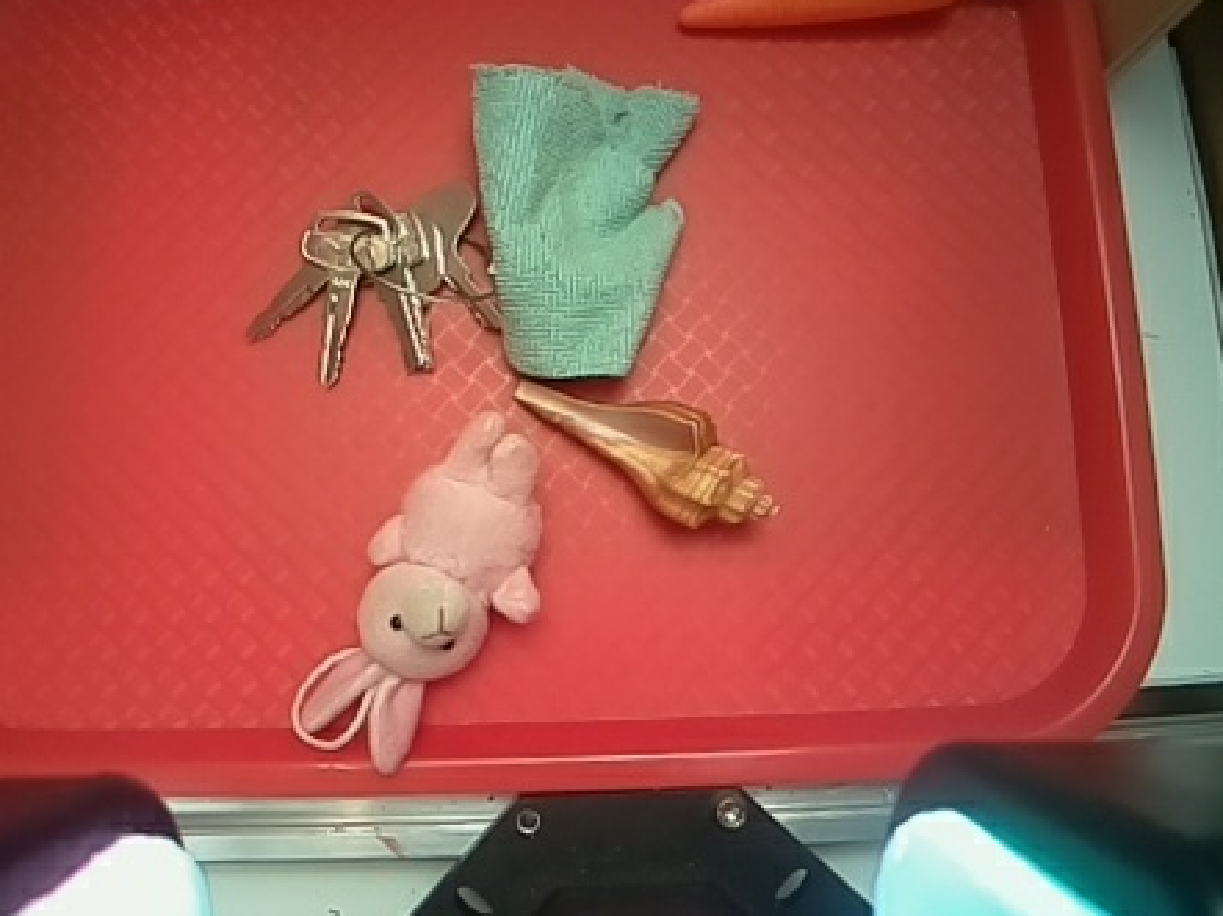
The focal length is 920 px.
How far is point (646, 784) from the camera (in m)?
0.271
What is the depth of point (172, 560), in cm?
29.3
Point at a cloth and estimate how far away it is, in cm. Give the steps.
Pixel: (574, 145)
Endpoints: (586, 76), (586, 374)
Size in the image = 374 - 76 = 298 px
Actual size: about 9.2 cm
Depth = focal length * actual size / size in the image = 920 * 9.2 / 298 = 28.4 cm
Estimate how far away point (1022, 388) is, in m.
0.290
